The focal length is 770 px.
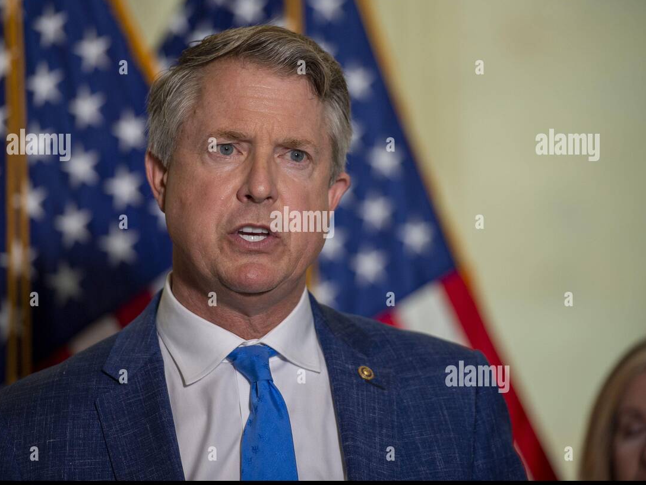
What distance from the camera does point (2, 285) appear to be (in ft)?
9.14

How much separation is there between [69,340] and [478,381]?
1536mm

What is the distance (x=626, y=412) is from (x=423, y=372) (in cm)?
119

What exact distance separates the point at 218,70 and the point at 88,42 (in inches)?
46.2

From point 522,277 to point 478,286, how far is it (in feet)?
0.55

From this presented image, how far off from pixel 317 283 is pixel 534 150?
37.4 inches

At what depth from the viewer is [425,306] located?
293 cm

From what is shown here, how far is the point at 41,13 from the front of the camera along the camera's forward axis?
9.39ft

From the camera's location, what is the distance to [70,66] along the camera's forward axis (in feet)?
9.39

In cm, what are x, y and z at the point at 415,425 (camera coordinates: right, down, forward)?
(24, 46, 197)

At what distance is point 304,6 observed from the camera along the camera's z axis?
2.98m

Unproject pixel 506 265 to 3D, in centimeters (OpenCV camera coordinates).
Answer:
(69, 9, 291)

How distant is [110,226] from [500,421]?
5.13ft

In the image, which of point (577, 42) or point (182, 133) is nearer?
point (182, 133)

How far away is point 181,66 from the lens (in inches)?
78.0

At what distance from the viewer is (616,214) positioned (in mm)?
2948

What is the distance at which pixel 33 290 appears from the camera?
2.79 m

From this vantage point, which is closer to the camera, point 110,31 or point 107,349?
point 107,349

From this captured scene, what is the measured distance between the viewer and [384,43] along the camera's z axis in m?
2.96

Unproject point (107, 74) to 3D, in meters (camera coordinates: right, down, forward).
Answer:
(-0.81, -0.63, 2.88)
